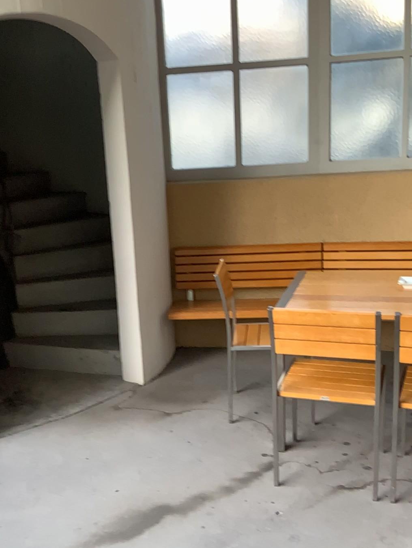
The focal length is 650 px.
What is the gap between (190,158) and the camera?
474cm

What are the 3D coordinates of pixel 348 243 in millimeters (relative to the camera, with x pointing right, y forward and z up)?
(993, 4542, 212)

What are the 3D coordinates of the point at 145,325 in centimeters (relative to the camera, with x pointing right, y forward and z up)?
(-40, 427, -34)

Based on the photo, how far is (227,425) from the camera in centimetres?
355

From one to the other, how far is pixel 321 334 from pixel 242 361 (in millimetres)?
1876

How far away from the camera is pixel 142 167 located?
427cm

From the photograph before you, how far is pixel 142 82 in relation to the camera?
14.0 ft

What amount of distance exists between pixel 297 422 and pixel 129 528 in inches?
47.3

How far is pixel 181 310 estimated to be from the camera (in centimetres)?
468

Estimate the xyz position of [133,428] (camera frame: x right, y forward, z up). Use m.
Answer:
(-0.40, 3.54, -0.86)

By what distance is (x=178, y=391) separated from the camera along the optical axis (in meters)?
4.04

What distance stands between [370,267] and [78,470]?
229 centimetres

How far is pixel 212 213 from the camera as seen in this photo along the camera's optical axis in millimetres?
4650

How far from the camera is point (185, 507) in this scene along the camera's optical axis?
8.96 feet

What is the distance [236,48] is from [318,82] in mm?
616

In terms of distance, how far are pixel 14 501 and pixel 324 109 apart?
10.7ft

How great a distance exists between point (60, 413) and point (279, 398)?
1.45 meters

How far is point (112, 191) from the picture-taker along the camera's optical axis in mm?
3957
